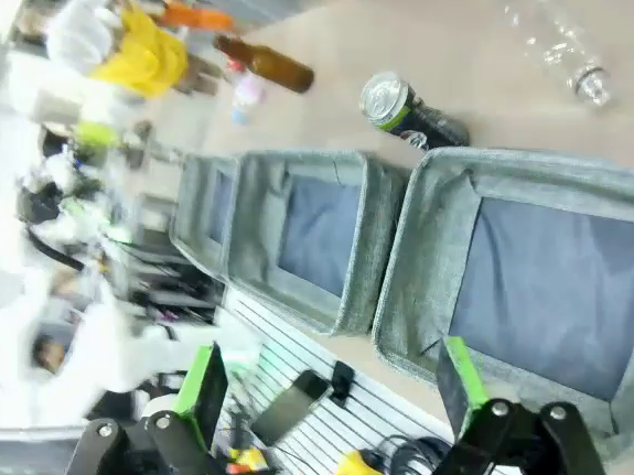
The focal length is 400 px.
Relative to the camera, the point at x=89, y=323 sits at a depth of 0.79 m.
The distance from the camera to the point at x=325, y=462 is 0.73 m.
From the point at x=89, y=323 to the point at x=131, y=23 it is 1.96 m.
The range from the camera to the point at x=107, y=55 is 1.92 m.
